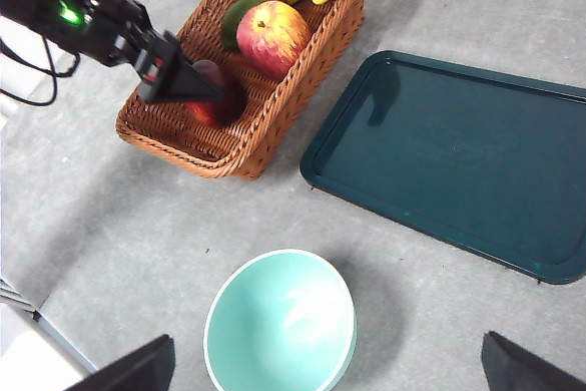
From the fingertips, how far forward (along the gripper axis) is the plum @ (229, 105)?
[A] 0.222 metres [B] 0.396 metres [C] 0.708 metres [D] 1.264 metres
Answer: [B]
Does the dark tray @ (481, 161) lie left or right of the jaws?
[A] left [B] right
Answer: [B]
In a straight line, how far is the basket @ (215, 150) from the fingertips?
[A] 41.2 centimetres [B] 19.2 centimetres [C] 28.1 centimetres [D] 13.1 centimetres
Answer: [A]
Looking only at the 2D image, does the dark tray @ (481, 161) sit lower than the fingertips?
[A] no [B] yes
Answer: [A]
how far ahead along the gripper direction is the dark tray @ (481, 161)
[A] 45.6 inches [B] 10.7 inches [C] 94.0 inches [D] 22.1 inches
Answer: [B]
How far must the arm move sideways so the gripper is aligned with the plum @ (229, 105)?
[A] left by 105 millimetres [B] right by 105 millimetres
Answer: [A]
